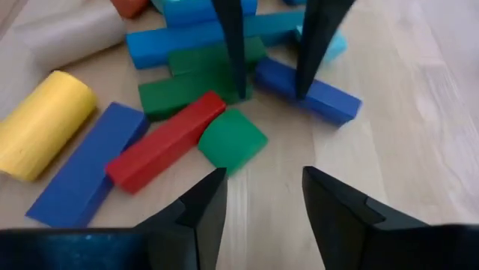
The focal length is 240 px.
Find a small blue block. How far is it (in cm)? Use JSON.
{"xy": [65, 206], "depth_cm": 12.2}
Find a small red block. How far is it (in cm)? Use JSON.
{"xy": [150, 156], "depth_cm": 13.1}
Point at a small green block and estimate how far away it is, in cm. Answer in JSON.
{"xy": [167, 94], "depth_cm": 16.0}
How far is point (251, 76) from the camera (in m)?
0.190
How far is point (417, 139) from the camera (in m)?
0.185
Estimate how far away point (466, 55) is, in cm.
23.8
